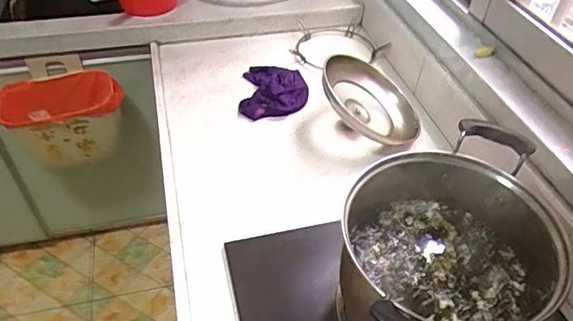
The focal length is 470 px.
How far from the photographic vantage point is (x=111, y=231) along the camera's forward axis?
1676mm

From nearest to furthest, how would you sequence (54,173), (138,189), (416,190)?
(416,190), (54,173), (138,189)

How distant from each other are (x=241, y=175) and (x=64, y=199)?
85.1 centimetres

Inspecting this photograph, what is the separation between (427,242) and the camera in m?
0.610

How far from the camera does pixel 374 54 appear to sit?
3.734 ft

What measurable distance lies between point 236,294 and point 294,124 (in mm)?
411

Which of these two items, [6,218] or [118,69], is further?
[6,218]

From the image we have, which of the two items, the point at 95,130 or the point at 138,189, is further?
the point at 138,189

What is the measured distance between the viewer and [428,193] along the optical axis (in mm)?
662

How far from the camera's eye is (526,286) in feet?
1.856

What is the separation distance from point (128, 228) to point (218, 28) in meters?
0.873

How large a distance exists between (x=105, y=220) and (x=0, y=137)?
456 millimetres

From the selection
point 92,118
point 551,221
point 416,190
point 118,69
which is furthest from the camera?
point 118,69

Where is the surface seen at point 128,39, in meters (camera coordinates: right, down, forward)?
(-0.386, -0.297, 1.135)

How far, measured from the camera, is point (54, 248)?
1.614 metres

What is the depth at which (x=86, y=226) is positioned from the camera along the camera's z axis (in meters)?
1.624

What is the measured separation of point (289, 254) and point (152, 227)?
1.122m

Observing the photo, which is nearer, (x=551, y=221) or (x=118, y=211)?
(x=551, y=221)

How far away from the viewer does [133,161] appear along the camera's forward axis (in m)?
1.441

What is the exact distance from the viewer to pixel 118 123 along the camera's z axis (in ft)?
4.045

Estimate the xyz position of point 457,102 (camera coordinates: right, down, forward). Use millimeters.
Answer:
(334, -113, 912)

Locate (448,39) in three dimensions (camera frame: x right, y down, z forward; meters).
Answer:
(0.342, -0.257, 0.985)

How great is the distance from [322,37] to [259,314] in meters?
0.787
